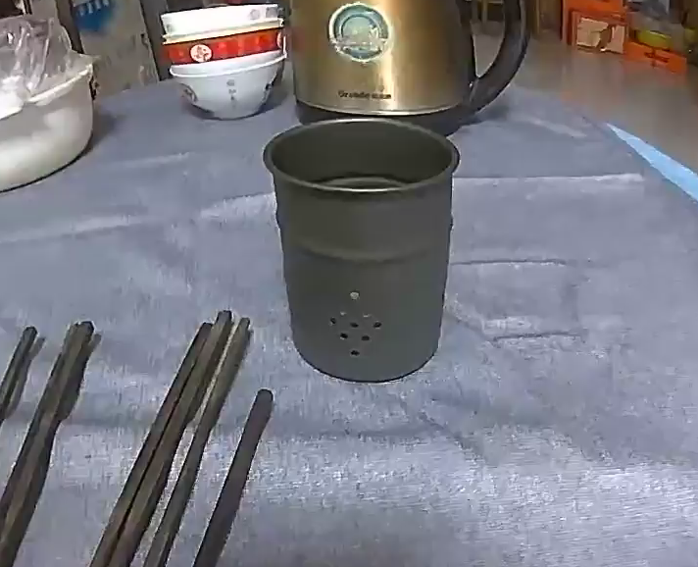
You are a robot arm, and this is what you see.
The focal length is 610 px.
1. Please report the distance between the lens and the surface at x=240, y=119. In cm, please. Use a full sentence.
The surface at x=240, y=119 sits 58.2cm from the camera.
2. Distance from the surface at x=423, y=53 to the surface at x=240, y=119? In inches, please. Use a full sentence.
The 3D distance between the surface at x=240, y=119 and the surface at x=423, y=53 comes to 7.8in.
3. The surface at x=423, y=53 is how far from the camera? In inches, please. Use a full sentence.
Relative to the camera, the surface at x=423, y=53 sits at a depth of 18.9in.
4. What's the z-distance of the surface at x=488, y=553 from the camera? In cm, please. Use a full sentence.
The camera sees the surface at x=488, y=553 at a depth of 20.6cm.
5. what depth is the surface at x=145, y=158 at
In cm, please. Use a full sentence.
From where the picture was taken, the surface at x=145, y=158 is about 51.5cm away.
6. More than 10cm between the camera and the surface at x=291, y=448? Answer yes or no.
Yes
